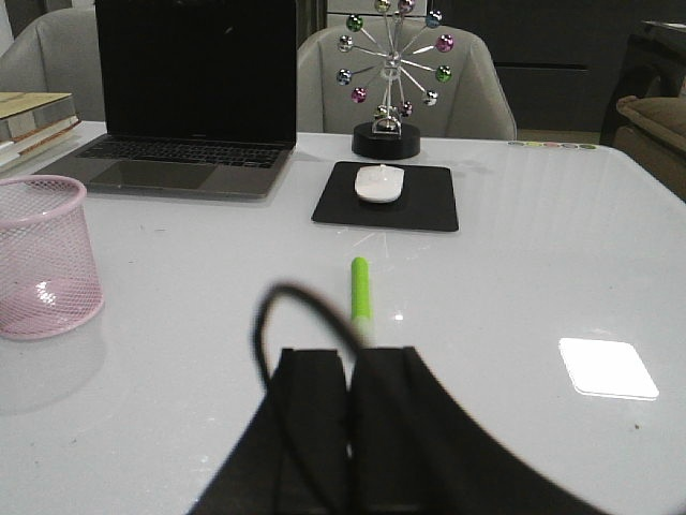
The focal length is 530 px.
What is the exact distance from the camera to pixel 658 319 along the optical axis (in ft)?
1.442

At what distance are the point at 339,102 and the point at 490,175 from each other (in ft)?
1.317

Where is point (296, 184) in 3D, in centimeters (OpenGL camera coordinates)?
(-5.7, 8.0, -69.2)

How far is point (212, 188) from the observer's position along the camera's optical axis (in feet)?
2.120

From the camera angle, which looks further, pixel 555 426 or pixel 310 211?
pixel 310 211

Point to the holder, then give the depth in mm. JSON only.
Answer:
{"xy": [43, 259], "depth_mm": 381}

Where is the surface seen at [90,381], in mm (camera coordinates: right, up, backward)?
(-170, -92, -362)

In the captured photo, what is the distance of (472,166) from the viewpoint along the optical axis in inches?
29.89

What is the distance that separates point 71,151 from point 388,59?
0.466 metres

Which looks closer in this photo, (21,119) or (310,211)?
(310,211)

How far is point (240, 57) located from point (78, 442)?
1.994 feet

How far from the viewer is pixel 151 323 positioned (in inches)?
16.55

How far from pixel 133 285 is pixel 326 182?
306mm

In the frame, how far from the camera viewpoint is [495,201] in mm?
651

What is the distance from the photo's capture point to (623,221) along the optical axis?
608 millimetres

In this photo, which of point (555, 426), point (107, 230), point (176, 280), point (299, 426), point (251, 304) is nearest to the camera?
point (299, 426)

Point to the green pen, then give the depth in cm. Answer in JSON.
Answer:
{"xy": [361, 291], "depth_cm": 44.5}

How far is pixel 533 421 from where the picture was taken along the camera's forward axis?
33.8 cm

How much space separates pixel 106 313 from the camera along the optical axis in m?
0.431
